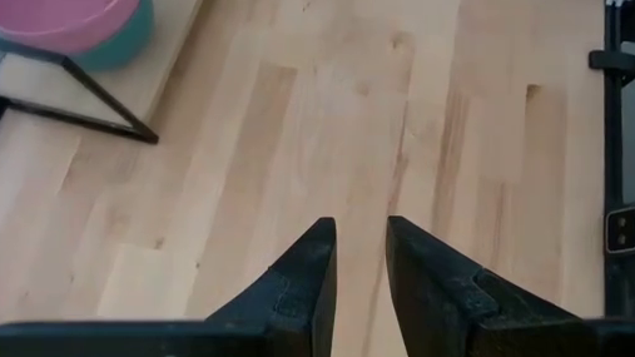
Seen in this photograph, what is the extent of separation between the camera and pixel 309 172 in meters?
0.465

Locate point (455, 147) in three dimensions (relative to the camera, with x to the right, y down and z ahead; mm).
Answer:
(160, -37, 466)

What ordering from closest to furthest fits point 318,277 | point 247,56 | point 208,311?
point 318,277 → point 208,311 → point 247,56

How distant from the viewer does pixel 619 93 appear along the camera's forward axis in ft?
1.559

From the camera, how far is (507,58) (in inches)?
19.55

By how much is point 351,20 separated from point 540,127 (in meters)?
0.269

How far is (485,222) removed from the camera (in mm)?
439

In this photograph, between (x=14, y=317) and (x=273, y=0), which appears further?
(x=273, y=0)

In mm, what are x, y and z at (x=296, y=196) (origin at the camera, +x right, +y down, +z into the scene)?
(-24, 19, 458)

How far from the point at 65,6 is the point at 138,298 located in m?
0.315

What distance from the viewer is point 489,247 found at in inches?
16.97

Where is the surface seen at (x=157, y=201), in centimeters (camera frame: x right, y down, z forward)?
(-18.1, 2.5, 46.3)

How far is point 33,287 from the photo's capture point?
441mm

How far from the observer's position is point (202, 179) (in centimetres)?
46.8

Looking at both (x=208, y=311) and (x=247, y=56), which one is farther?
(x=247, y=56)

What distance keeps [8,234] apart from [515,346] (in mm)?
555

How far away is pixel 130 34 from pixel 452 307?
1.524ft

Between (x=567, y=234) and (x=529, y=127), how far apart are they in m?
0.129

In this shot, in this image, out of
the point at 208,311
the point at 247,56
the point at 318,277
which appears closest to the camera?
the point at 318,277

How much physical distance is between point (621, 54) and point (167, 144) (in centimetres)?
56.3

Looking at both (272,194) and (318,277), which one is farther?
(272,194)

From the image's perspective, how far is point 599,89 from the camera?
1.568ft

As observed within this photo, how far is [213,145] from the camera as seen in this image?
480 mm
